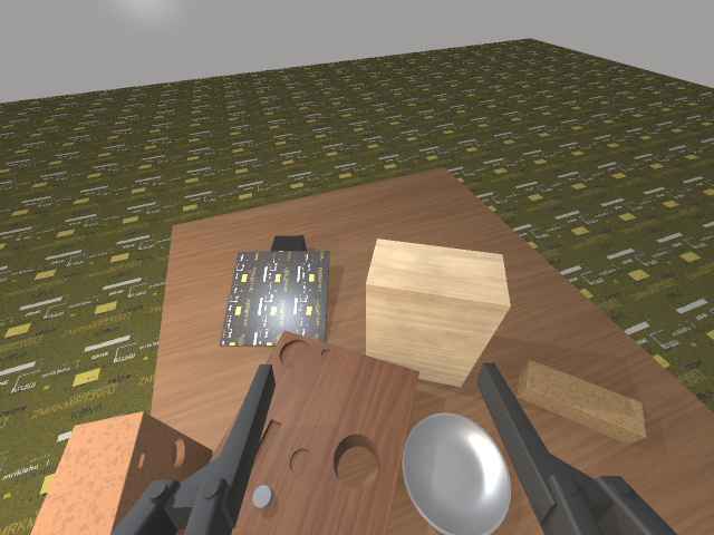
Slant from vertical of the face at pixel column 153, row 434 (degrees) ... 0
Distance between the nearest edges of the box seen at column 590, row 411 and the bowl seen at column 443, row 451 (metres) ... 0.08
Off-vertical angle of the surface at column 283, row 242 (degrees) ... 90
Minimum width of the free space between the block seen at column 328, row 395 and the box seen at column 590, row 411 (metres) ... 0.15
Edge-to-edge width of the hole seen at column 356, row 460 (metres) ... 0.05
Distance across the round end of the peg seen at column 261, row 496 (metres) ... 0.02
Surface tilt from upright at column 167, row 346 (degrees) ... 90
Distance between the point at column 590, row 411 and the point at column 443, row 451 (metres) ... 0.20
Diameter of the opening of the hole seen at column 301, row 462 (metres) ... 0.03
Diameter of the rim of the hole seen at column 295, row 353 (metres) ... 0.05
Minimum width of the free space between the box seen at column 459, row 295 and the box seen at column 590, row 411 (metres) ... 0.08
